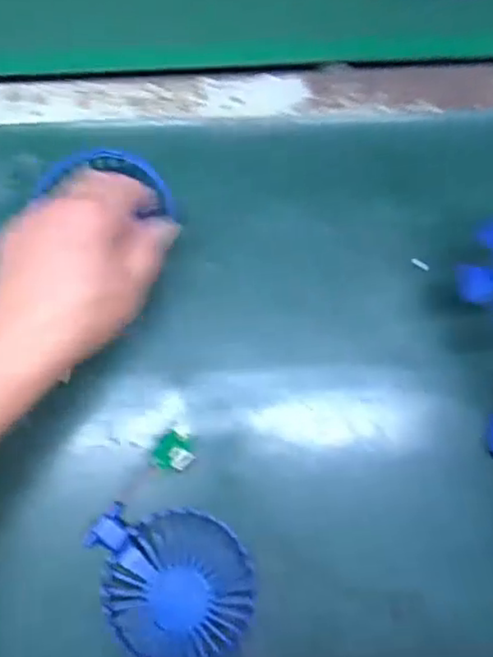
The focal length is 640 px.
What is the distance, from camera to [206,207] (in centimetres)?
43.1

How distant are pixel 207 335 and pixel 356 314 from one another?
98 mm

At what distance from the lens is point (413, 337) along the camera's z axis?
1.386 feet

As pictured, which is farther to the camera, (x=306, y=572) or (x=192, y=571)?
(x=306, y=572)

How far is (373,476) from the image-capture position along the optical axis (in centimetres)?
41.5

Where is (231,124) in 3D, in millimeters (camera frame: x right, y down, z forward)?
(-11, -144, 441)

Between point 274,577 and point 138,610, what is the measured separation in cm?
8.7

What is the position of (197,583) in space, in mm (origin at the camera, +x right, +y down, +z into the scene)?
(-27, 138, 359)

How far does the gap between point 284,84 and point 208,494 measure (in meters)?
0.287

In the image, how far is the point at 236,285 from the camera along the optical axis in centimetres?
42.8

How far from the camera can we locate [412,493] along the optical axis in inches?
16.32

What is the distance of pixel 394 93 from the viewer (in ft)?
1.520

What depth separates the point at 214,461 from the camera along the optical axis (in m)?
0.409

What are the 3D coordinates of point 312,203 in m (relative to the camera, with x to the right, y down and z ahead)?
(0.045, -0.085, 0.431)

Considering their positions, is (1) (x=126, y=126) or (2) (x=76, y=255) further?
(1) (x=126, y=126)

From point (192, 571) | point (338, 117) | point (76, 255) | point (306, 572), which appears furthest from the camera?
point (338, 117)

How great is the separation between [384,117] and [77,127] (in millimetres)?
217

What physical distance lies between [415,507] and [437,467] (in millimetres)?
28

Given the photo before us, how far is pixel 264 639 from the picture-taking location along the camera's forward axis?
15.49 inches

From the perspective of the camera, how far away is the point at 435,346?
42.2 cm

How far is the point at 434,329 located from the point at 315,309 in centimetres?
7.7

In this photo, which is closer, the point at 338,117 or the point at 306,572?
the point at 306,572

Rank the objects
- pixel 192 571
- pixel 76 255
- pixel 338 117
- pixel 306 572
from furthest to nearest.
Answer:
pixel 338 117 → pixel 306 572 → pixel 192 571 → pixel 76 255
